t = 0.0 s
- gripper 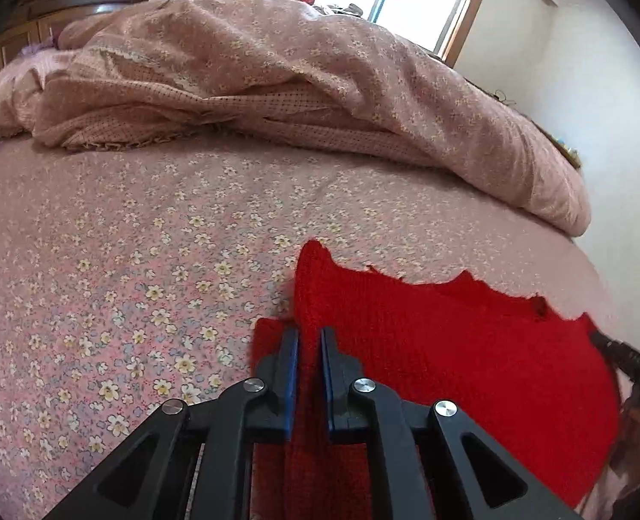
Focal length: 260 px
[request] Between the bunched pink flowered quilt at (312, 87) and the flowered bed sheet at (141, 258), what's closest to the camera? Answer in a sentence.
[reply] Between the bunched pink flowered quilt at (312, 87) and the flowered bed sheet at (141, 258), the one that comes first in depth is the flowered bed sheet.
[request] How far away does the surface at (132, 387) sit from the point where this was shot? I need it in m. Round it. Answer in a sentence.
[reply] Looking through the camera, the surface at (132, 387) is about 0.10 m away.
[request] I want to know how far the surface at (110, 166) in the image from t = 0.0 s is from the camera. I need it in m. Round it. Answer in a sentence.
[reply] From where the picture was taken, the surface at (110, 166) in the image from t = 0.0 s is about 0.20 m away.
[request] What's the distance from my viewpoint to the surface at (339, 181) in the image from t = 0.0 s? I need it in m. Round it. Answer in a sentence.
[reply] From the lens, the surface at (339, 181) in the image from t = 0.0 s is about 0.27 m away.
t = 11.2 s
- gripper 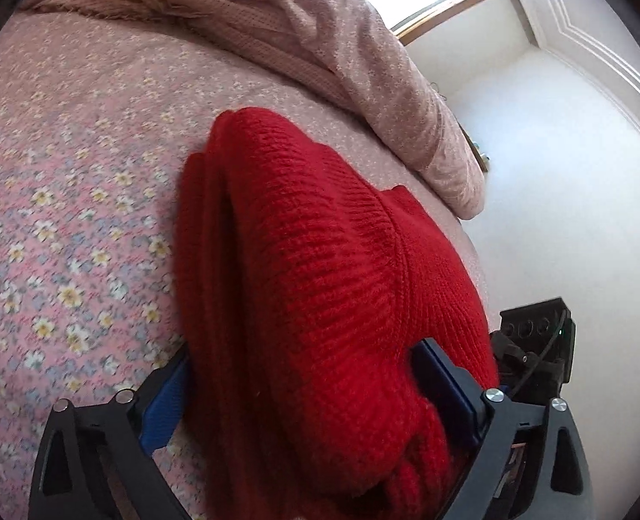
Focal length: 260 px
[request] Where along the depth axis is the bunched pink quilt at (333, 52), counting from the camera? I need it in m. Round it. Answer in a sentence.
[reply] From the viewpoint of this photo, the bunched pink quilt at (333, 52) is 0.26 m away.
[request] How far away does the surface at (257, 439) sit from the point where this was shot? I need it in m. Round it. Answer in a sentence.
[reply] In this image, the depth of the surface at (257, 439) is roughly 0.08 m.
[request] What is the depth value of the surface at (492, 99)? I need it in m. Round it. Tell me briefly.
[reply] The depth of the surface at (492, 99) is 1.80 m.
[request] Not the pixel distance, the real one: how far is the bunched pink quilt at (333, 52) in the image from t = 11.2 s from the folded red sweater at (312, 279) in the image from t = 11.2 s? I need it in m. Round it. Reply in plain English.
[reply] Straight-line distance, the bunched pink quilt at (333, 52) in the image from t = 11.2 s to the folded red sweater at (312, 279) in the image from t = 11.2 s: 0.33 m.
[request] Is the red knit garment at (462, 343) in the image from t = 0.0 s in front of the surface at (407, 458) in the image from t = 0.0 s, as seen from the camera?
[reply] nope
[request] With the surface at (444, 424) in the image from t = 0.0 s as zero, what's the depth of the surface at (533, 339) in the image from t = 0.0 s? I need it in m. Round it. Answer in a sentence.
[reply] The depth of the surface at (533, 339) in the image from t = 0.0 s minus the depth of the surface at (444, 424) in the image from t = 0.0 s comes out to 0.13 m.
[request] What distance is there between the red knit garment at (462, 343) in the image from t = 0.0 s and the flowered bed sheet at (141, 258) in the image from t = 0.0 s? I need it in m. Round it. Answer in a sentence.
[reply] Between the red knit garment at (462, 343) in the image from t = 0.0 s and the flowered bed sheet at (141, 258) in the image from t = 0.0 s, the distance is 0.23 m.
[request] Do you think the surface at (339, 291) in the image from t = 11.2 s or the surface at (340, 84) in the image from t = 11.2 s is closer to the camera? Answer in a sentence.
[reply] In the comparison between the surface at (339, 291) in the image from t = 11.2 s and the surface at (340, 84) in the image from t = 11.2 s, the closer to the camera is the surface at (339, 291) in the image from t = 11.2 s.
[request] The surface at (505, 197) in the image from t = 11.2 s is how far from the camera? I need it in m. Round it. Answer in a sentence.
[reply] The depth at the surface at (505, 197) in the image from t = 11.2 s is 1.62 m.
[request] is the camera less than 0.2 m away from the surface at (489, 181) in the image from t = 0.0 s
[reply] nope
